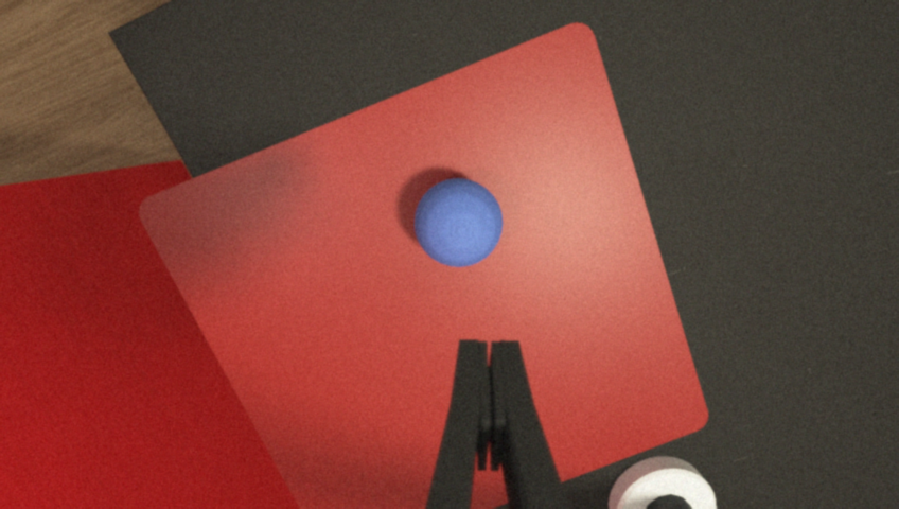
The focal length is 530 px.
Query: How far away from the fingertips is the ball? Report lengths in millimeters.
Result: 206
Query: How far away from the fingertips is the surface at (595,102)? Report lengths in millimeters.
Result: 303
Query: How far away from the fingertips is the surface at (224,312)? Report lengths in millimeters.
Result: 328
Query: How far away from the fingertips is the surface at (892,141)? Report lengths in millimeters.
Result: 448
